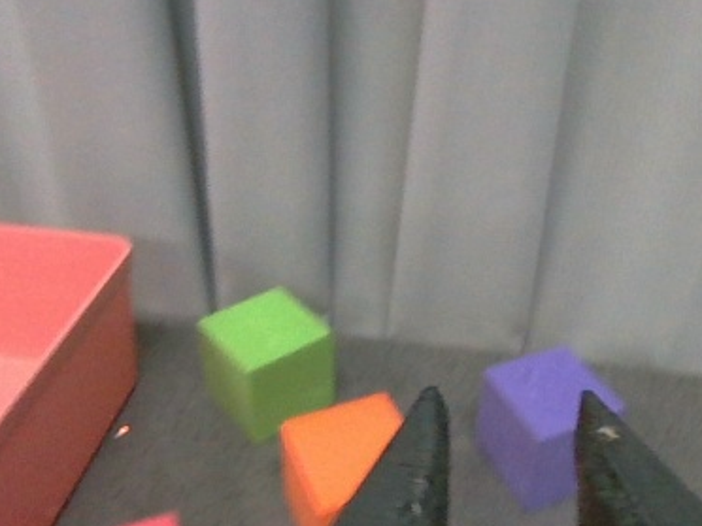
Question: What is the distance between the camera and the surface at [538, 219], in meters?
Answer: 0.490m

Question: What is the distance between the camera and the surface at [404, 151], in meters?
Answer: 0.481m

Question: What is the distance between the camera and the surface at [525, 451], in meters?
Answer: 0.402m

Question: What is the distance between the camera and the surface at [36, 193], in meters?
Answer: 0.532m

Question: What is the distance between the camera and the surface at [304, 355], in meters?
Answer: 0.456m

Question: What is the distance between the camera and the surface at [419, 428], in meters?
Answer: 0.087m

